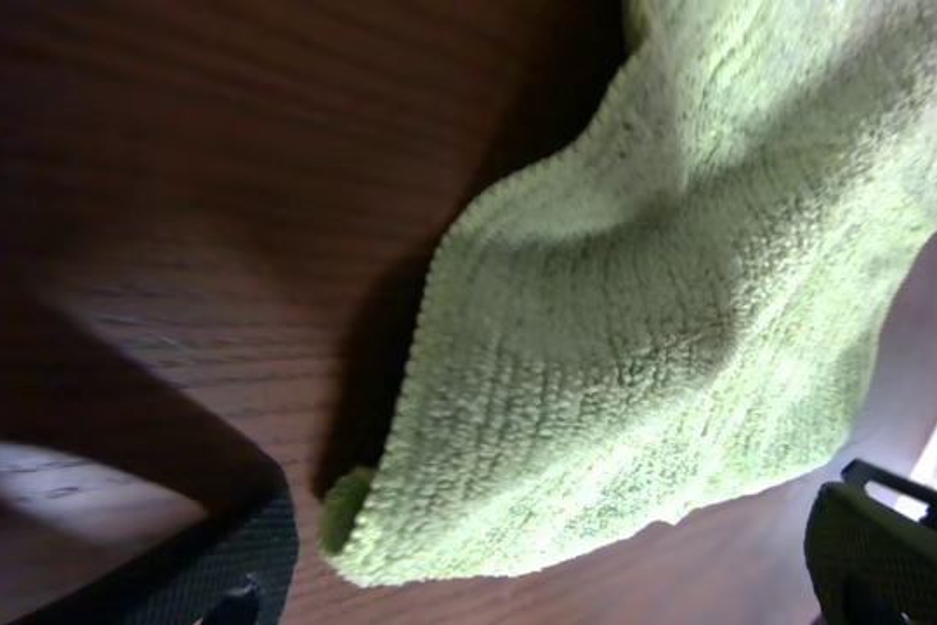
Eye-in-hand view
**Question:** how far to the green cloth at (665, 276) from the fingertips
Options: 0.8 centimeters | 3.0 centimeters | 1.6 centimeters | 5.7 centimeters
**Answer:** 5.7 centimeters

